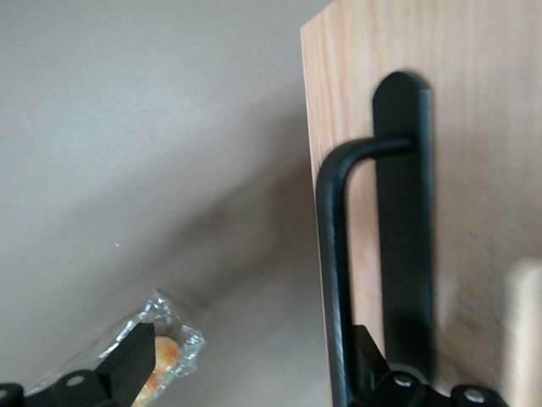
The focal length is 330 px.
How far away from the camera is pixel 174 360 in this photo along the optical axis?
0.329 m

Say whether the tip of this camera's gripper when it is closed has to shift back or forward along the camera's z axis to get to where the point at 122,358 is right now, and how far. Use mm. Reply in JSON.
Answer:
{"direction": "back", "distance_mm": 49}

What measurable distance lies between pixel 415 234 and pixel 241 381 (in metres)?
0.335

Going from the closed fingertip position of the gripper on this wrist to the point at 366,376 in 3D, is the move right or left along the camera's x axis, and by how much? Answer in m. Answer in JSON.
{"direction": "right", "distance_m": 0.045}

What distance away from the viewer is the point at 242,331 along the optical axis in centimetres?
37.1

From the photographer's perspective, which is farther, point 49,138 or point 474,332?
point 49,138

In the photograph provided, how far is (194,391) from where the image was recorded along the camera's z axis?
0.361 m

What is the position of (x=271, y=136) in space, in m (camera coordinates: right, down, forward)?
(-0.002, -0.074, 0.343)

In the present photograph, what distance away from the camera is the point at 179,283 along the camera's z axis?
341mm

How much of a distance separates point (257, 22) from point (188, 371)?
0.359m

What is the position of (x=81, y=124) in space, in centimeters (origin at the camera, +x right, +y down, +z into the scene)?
(-16.9, -7.4, 28.8)

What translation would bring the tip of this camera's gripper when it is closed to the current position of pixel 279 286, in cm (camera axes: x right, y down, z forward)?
(1.9, 3.7, 21.4)

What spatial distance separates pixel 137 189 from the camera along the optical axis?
31.2 centimetres

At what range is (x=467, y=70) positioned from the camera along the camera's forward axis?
0.094m

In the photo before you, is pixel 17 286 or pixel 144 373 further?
pixel 17 286

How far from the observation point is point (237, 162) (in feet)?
1.104

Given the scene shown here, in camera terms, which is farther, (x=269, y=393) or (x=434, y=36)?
(x=269, y=393)

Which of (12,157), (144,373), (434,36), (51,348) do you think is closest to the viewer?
(434,36)

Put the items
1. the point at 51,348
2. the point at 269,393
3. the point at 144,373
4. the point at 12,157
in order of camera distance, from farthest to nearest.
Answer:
the point at 269,393, the point at 51,348, the point at 12,157, the point at 144,373

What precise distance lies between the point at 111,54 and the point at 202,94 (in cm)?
8.3

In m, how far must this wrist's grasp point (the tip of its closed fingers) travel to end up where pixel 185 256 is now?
0.191

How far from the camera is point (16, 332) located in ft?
0.981

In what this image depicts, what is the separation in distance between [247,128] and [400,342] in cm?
25.4

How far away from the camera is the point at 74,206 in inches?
11.71

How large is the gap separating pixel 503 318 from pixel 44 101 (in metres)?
0.340

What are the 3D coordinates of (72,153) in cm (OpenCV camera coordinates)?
(-17.8, -4.8, 28.9)

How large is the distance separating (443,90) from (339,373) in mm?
99
